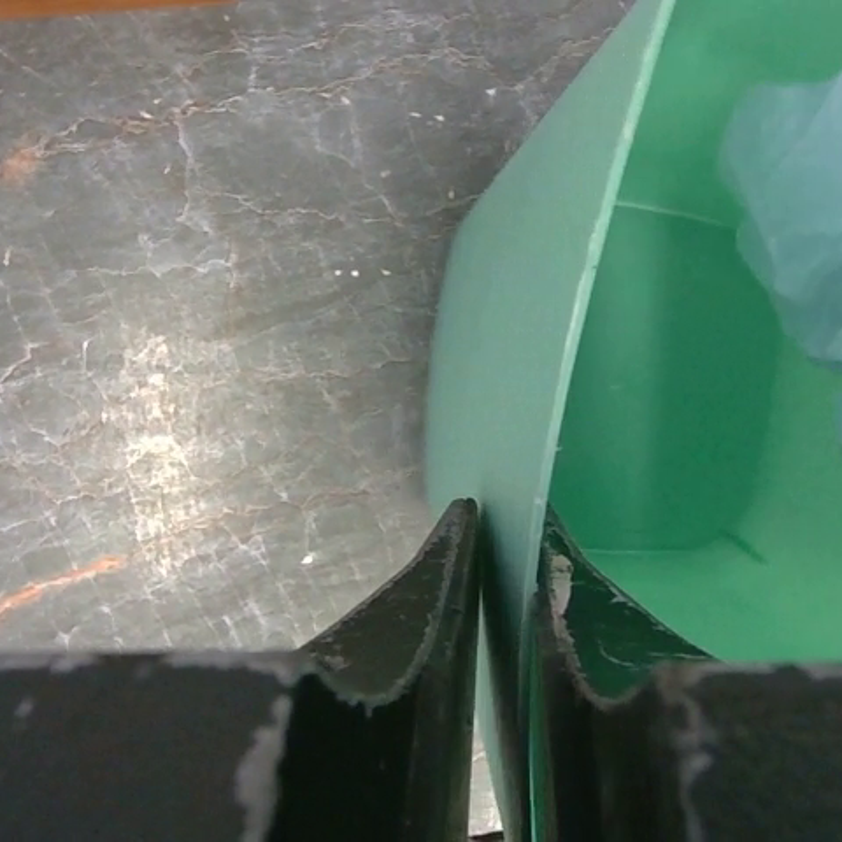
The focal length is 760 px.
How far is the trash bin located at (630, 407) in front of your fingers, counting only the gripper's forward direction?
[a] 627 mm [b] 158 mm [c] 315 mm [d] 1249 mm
[b] 158 mm
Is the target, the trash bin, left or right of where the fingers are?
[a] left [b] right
[b] right
